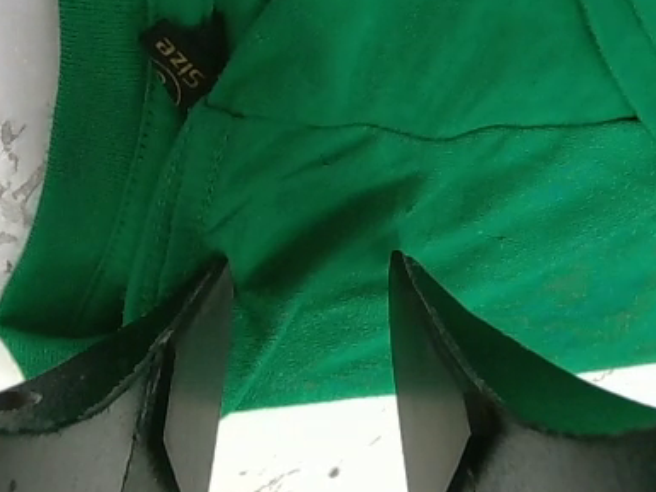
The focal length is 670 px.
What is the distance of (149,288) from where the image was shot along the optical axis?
13.7cm

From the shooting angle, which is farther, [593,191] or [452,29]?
[593,191]

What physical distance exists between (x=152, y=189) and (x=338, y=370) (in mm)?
71

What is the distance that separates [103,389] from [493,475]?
1.76 inches

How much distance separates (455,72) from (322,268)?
0.051 meters

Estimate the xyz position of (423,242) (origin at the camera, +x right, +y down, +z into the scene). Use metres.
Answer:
(0.022, -0.001, 0.156)

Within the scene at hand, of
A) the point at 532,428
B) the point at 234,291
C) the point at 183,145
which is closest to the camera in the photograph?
the point at 532,428

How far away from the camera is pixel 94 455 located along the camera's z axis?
0.062 m

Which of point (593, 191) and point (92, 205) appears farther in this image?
point (593, 191)

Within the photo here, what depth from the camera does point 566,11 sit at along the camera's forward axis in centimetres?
13.5

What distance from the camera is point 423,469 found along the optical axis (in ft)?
0.343

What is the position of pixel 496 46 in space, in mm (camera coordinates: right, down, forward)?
(34, -41, 134)

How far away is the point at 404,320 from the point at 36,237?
0.237 feet

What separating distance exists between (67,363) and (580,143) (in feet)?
0.393

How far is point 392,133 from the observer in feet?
0.445

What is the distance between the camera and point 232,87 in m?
0.118

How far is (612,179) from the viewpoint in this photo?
16.4 cm

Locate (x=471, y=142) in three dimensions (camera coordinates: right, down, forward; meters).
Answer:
(0.031, -0.023, 0.144)

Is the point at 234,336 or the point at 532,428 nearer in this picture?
the point at 532,428

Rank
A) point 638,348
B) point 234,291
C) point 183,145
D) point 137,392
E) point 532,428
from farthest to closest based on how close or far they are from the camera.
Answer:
point 638,348, point 234,291, point 183,145, point 137,392, point 532,428

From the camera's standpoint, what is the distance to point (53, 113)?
4.61 inches

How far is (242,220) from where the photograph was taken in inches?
5.39
